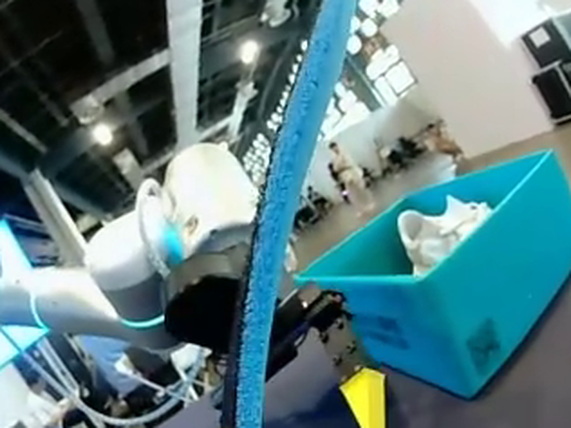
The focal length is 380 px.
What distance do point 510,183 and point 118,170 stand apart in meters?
8.193

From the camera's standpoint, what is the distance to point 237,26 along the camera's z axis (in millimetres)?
6678

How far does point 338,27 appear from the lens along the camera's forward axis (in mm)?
76

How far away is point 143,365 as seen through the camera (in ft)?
7.682

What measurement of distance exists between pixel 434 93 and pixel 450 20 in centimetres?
131.8

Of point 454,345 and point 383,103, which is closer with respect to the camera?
point 454,345

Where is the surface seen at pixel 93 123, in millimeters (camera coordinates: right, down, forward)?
(-3525, -1867, 6430)

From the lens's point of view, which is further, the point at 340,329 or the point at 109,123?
the point at 109,123

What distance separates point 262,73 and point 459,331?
851.9cm

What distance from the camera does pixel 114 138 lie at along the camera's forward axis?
23.089ft

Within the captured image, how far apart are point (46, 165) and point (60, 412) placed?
16.298ft

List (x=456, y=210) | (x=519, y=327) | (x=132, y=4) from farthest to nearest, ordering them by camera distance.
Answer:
(x=132, y=4) → (x=456, y=210) → (x=519, y=327)

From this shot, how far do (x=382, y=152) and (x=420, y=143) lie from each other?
2.587 feet

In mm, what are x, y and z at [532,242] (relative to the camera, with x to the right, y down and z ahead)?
(275, 16, 360)

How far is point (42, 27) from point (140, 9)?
1.513 m

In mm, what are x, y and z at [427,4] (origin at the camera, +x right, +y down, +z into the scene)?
(2197, -3328, 4957)

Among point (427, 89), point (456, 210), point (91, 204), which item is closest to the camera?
point (456, 210)

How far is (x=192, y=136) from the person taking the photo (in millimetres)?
8109

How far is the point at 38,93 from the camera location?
16.784ft

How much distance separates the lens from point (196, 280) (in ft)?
0.773

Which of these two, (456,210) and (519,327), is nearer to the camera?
(519,327)

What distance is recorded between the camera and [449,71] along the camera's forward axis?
17.418ft

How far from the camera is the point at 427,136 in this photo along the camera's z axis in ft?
20.932
